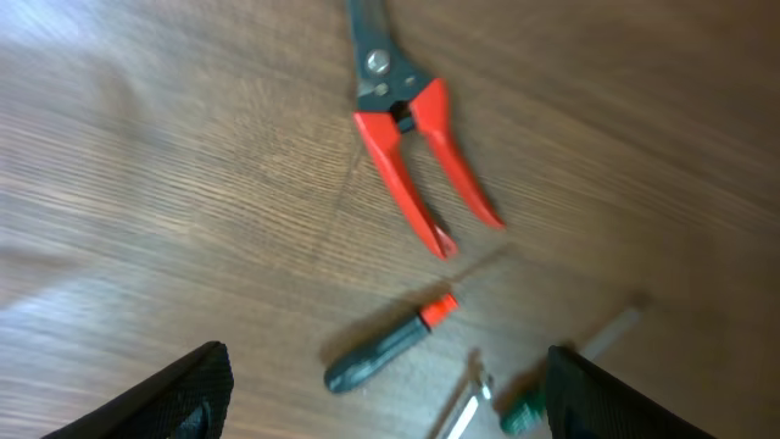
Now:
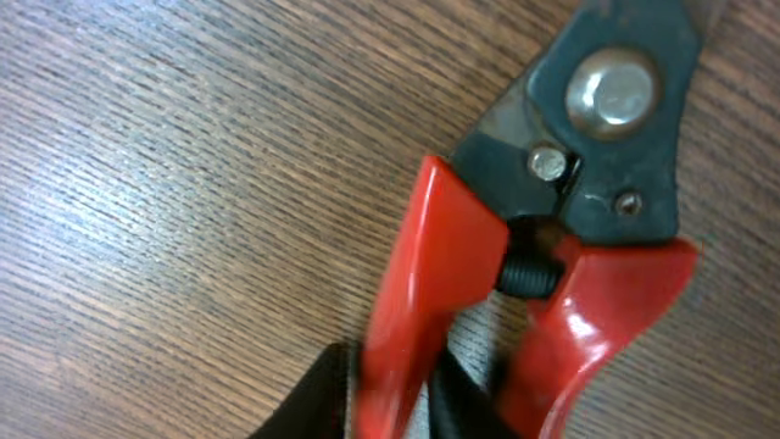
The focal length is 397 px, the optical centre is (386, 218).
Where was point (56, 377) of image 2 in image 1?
[189, 235]
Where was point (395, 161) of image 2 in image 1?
[335, 103]
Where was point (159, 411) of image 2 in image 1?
[241, 244]
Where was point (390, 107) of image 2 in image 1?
[330, 83]
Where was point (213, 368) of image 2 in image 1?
[268, 213]
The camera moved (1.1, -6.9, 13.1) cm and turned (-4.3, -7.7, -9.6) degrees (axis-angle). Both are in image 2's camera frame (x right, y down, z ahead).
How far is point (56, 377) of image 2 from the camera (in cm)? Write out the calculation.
Match in image 1: (189, 235)
Lens distortion: small
Without the rotation = (189, 235) rotated by (4.3, 7.7, 9.6) degrees = (253, 178)
Disparity in y = 178 - 377 = -199 px
Pixels from centre = 178 - 218 = -40 px
Depth = (focal length · move down - pixels from centre · move ahead) / disparity = (397 · (-6.9) - (-40) · 13.1) / (-199) = (-2739.3 - (-524)) / (-199) = -2215.3 / (-199) = 11.1 cm
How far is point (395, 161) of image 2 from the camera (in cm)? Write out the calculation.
Match in image 1: (335, 103)
Lens distortion: small
Without the rotation = (335, 103) rotated by (4.3, 7.7, 9.6) degrees = (411, 68)
Disparity in y = 68 - 161 = -93 px
Pixels from centre = 68 - 218 = -150 px
Depth = (focal length · move down - pixels from centre · move ahead) / disparity = (397 · (-6.9) - (-150) · 13.1) / (-93) = (-2739.3 - (-1965)) / (-93) = -774.3 / (-93) = 8.3 cm
